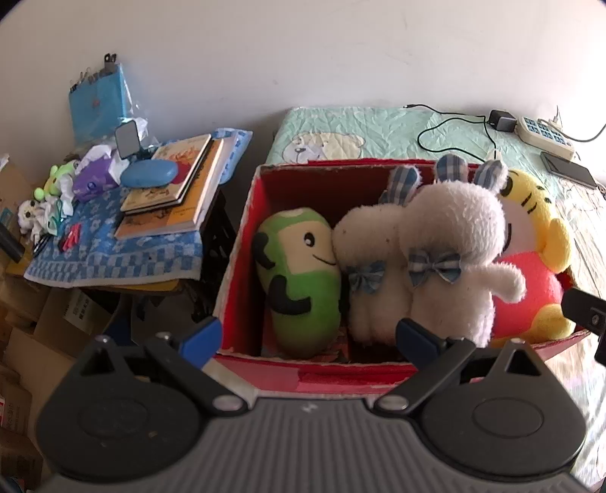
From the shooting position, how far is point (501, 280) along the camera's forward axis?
14.5 cm

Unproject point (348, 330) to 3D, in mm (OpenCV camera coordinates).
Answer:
(31, 68, 247)

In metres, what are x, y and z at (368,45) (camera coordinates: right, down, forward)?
(0.118, -0.447, 0.477)

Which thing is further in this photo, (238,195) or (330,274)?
(238,195)

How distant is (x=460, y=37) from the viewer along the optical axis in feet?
1.36

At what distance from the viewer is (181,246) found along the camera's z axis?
40.4 cm

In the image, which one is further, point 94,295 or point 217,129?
point 94,295

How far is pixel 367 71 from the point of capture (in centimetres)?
52.6

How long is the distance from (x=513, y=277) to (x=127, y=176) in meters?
0.60

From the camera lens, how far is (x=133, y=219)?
450 millimetres

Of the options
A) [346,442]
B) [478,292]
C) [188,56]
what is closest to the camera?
[346,442]

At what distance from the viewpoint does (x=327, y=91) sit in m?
0.58

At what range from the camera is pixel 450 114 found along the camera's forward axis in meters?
0.56

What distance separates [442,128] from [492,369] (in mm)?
596

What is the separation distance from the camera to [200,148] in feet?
1.68

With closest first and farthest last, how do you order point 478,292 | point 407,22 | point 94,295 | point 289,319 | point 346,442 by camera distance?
point 346,442, point 478,292, point 289,319, point 407,22, point 94,295

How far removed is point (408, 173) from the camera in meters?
0.25

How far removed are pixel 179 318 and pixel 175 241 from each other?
475mm

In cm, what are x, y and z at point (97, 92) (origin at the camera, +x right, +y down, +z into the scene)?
(-57.6, -43.3, 49.3)

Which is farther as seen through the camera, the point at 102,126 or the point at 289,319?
the point at 102,126

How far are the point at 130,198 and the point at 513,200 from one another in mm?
585

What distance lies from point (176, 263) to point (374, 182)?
30.3cm
